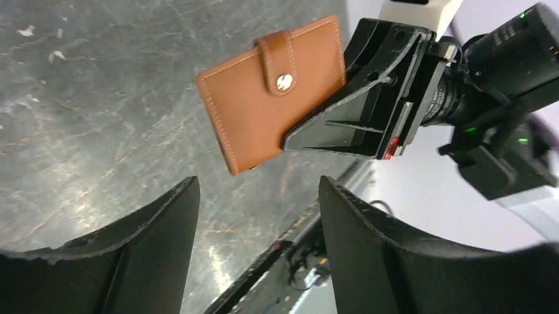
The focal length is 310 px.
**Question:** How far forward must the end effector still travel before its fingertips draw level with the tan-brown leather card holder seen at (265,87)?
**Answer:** ~0.072 metres

